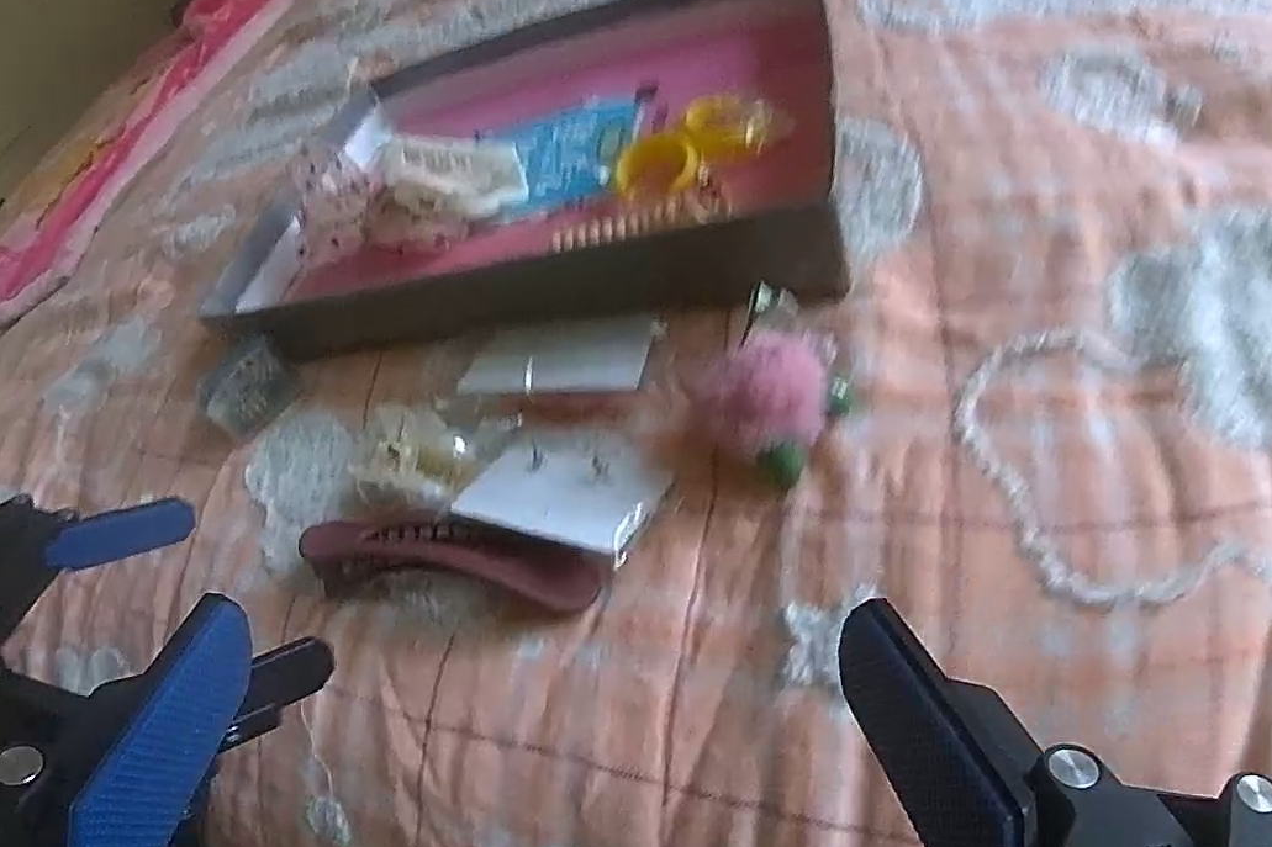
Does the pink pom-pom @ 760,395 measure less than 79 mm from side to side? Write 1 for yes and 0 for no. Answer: 1
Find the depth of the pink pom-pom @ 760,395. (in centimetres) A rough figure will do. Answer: 20
